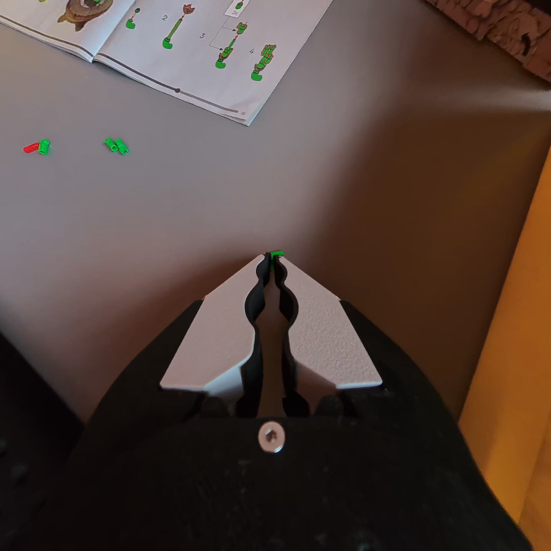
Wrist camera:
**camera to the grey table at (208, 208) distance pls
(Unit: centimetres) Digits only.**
17.9

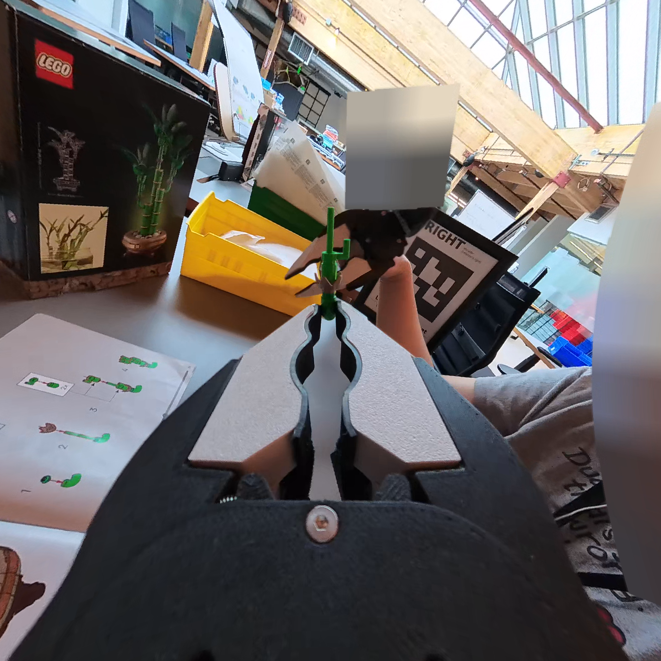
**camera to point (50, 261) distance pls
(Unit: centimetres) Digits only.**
31.4

